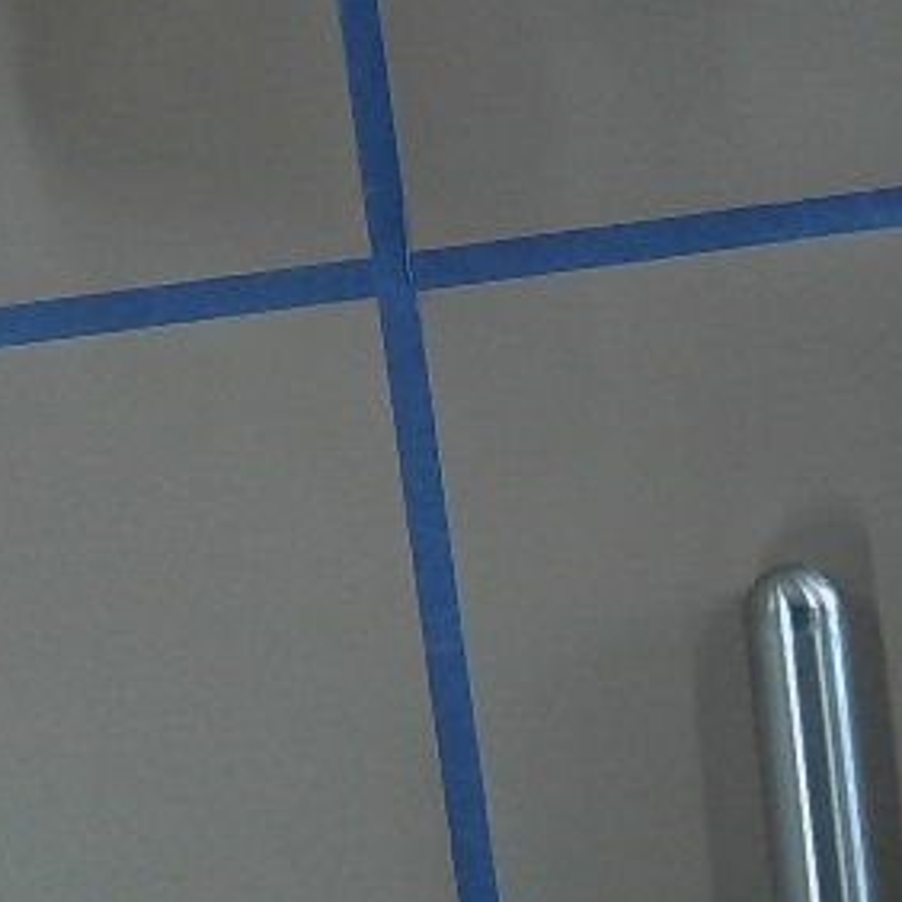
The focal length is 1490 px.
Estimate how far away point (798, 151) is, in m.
0.37
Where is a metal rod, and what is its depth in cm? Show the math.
Pixel: (798, 618)
Edges: (773, 835), (868, 825)
Span in the image = sqrt((868 - 773)**2 + (835 - 825)**2) = 96 px
True span ~ 2.3 cm
Distance from the camera = focal length * true span / span in the image = 1490 * 2.3 / 96 = 35.7 cm
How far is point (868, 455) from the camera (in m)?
0.37
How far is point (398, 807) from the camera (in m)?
0.37
